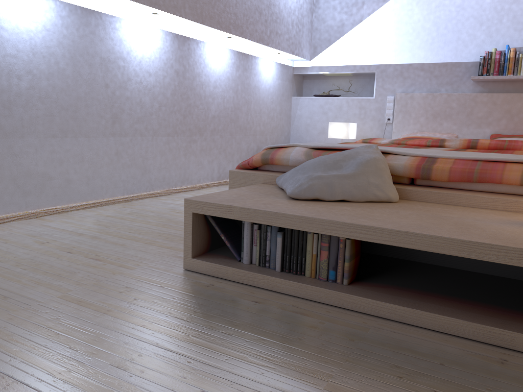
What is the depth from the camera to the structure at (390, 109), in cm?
499.4
